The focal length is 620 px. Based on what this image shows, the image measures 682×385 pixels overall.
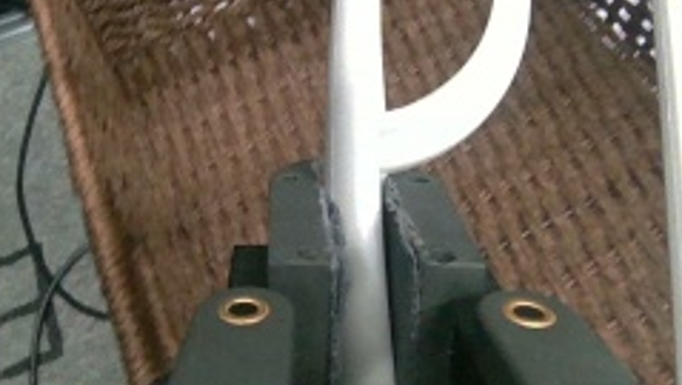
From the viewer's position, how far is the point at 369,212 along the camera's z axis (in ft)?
0.328

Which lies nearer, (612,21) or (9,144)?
(612,21)

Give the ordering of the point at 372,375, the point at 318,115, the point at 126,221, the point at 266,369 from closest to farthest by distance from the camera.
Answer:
the point at 266,369
the point at 372,375
the point at 126,221
the point at 318,115

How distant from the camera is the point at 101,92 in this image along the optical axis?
0.880ft

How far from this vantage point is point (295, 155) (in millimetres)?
325

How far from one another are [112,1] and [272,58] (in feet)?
0.300

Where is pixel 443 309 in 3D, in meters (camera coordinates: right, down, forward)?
(0.013, 0.015, 0.081)

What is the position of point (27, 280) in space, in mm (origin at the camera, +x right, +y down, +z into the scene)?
(-642, 181, 1223)

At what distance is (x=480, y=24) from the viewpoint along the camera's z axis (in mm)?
356

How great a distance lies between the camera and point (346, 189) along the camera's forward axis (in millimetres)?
102

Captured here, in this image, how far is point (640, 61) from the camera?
1.100 ft

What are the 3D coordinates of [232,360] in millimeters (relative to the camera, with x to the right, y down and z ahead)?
(-11, 17, 63)

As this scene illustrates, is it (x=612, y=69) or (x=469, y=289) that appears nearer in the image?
(x=469, y=289)

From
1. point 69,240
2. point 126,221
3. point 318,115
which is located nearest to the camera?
point 126,221

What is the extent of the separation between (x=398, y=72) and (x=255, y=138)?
8.7 cm

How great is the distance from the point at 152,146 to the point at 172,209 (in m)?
0.040

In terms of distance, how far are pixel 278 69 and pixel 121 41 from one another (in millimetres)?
90

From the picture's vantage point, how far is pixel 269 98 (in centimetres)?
34.0

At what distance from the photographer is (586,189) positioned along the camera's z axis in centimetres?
31.2

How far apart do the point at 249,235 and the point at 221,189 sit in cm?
3.0

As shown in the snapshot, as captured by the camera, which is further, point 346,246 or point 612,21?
point 612,21

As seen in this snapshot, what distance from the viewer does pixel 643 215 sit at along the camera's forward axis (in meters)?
0.305

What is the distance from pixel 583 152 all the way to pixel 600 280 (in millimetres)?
66
